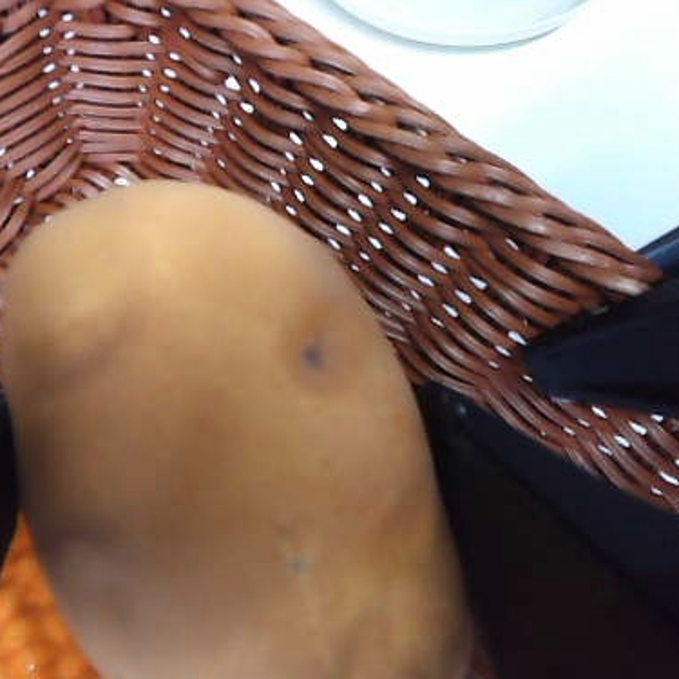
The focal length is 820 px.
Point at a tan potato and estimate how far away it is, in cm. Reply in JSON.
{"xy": [223, 428], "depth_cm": 9.5}
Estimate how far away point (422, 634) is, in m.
0.099
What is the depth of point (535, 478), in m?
0.097
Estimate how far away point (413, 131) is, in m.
0.198
